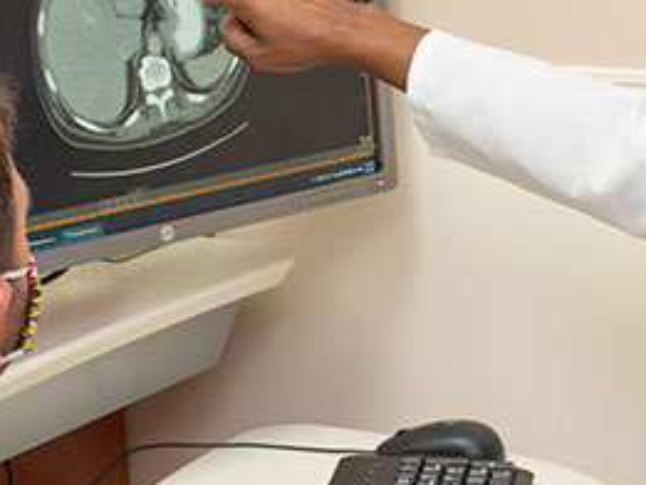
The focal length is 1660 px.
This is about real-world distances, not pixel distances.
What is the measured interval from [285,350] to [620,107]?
28.6 inches

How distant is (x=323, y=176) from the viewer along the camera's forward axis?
182cm

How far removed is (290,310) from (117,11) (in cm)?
56

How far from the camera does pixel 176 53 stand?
67.0 inches

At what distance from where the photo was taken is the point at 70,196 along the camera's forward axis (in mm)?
1622

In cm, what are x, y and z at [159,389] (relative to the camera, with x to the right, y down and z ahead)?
(-20, 18, 206)

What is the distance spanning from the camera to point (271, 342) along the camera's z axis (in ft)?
6.95

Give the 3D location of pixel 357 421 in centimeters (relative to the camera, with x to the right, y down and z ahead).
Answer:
(4, 22, 207)

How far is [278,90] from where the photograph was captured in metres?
1.77

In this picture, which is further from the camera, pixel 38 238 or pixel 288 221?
pixel 288 221

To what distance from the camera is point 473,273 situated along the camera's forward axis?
1928 mm

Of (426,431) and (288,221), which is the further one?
(288,221)

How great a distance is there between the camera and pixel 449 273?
195 cm

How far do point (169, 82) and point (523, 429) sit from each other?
605mm

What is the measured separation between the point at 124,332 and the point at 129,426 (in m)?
0.60

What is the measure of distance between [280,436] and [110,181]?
344 millimetres

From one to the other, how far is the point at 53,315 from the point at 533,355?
1.83 feet

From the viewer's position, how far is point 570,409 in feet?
6.25

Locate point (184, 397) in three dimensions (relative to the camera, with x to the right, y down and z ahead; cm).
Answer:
(-18, 21, 222)

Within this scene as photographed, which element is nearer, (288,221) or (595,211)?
(595,211)

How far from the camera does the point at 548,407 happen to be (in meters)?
1.92
